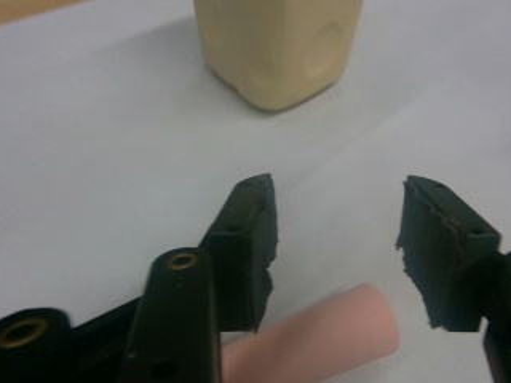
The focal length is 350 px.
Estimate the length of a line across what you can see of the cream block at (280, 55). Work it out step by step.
Actual span ≈ 9.2 cm
Edges: (205, 55), (347, 55)
Span in pixels = 347 - 205 = 142 px
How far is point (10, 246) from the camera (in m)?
0.162
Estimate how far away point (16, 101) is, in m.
0.210
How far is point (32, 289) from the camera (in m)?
0.153
